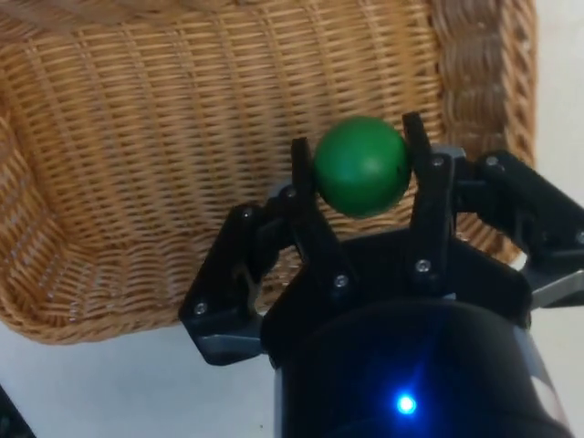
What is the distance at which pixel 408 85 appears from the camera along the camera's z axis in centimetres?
30.9

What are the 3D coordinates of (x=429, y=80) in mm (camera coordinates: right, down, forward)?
(75, -82, 309)

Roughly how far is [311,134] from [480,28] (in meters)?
0.10

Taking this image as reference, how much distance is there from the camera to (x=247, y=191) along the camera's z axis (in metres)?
0.33

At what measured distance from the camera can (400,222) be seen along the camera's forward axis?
33.8cm

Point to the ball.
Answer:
[361, 164]

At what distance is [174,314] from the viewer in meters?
0.31

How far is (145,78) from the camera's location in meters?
0.30

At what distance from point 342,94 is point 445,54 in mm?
58

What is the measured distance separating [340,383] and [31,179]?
275mm

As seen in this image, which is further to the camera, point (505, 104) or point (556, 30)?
point (556, 30)

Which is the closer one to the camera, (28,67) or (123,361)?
(28,67)

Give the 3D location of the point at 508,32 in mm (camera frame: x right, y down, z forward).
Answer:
(97, -89, 253)

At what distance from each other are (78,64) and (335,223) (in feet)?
0.56

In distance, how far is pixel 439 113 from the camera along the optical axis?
0.32 meters

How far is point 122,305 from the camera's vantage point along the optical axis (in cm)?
32.1

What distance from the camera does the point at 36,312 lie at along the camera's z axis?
319 mm

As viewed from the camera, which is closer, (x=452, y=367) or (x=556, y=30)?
(x=452, y=367)
